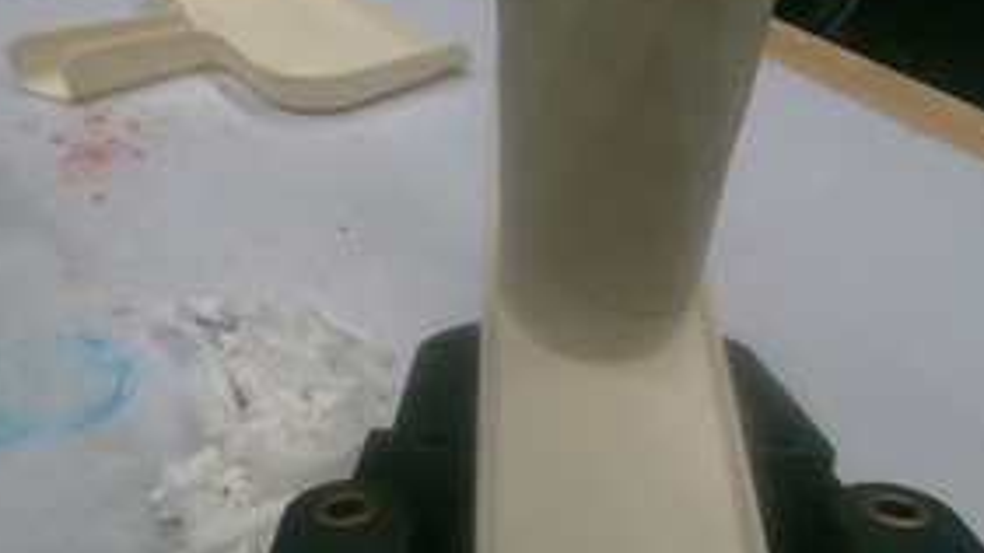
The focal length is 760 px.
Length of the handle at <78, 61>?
About 8.9 centimetres.
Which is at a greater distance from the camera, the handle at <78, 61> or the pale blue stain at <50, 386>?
The handle.
